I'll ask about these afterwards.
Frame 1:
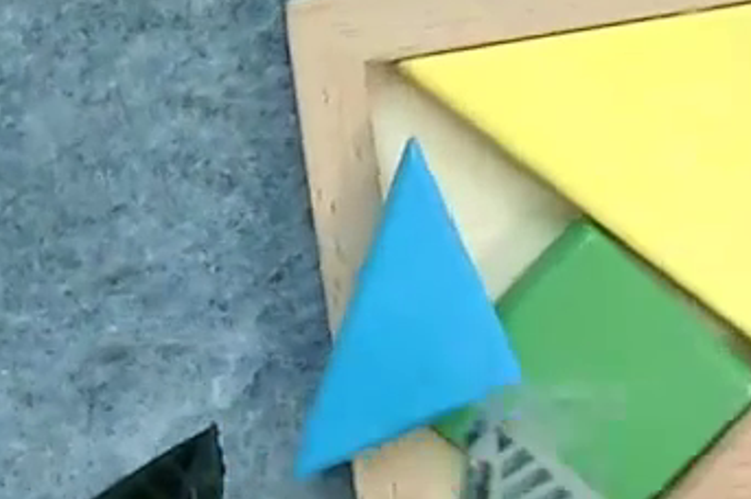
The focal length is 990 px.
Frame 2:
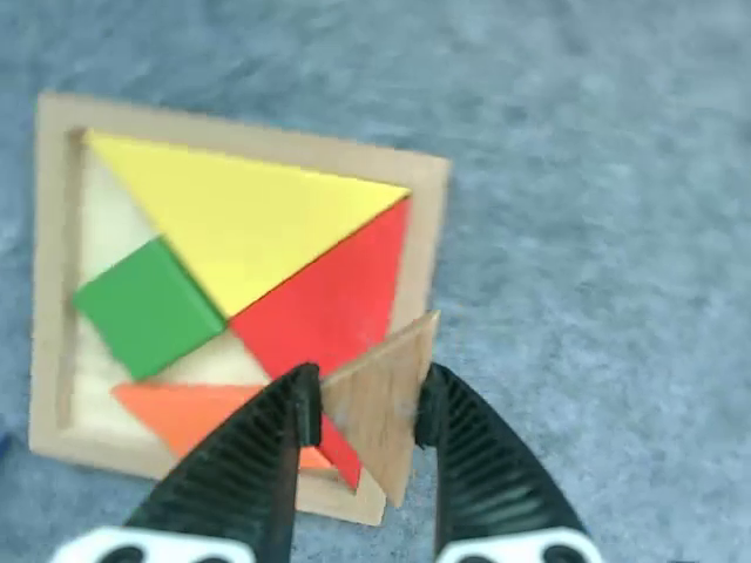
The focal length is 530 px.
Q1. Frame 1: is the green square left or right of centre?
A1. right

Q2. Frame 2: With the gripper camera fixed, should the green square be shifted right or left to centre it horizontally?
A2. right

